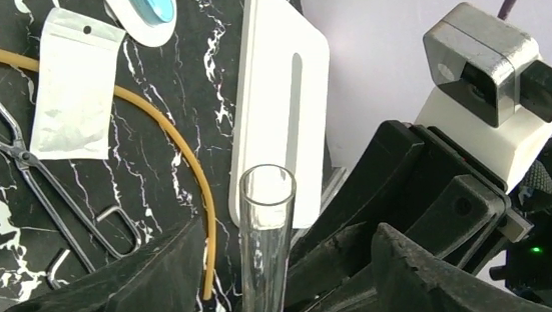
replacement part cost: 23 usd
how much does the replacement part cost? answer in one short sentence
the replacement part costs 23 usd.
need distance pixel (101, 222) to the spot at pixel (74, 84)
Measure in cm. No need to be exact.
10 centimeters
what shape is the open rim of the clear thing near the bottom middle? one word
round
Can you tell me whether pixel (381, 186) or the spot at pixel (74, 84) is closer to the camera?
Pixel (381, 186)
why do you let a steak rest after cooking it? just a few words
so it keeps its juices
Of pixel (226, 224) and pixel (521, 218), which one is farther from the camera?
Pixel (226, 224)
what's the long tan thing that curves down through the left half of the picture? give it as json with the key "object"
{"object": "hose"}
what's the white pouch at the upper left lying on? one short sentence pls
the white pouch is lying on a black marbled surface with white veins.
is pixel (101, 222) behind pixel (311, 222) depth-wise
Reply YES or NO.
NO
